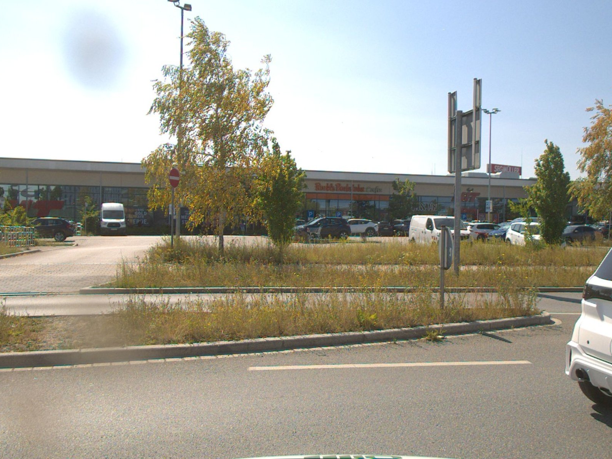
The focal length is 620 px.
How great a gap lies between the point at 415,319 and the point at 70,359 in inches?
167

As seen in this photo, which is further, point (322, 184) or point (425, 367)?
point (322, 184)

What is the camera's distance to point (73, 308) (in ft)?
33.1

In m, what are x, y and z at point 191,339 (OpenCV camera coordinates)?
(-1.29, 1.18, 6.97)

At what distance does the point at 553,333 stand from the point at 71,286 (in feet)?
36.4

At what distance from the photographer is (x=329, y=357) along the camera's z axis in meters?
6.64

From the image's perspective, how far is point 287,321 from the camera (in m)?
7.60

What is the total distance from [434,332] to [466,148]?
877cm

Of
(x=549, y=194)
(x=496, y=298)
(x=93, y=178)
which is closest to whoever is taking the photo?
(x=496, y=298)

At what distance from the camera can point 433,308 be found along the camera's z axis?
8.57 meters

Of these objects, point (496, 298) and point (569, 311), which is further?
point (496, 298)

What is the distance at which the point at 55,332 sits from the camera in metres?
7.50

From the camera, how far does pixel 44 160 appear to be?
5757 cm

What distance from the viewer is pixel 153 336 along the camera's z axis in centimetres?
703

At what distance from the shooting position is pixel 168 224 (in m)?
65.2

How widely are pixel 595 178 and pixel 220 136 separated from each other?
46.0ft

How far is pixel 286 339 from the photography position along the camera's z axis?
23.0 feet

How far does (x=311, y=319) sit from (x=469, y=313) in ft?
7.90

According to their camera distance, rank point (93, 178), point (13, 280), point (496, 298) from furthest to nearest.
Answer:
point (93, 178) → point (13, 280) → point (496, 298)

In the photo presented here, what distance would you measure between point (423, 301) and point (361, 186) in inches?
2488

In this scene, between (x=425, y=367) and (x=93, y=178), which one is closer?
(x=425, y=367)

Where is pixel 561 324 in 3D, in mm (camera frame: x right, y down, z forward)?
(1902, 673, 4561)

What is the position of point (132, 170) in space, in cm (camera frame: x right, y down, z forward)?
(-1675, -539, 5984)
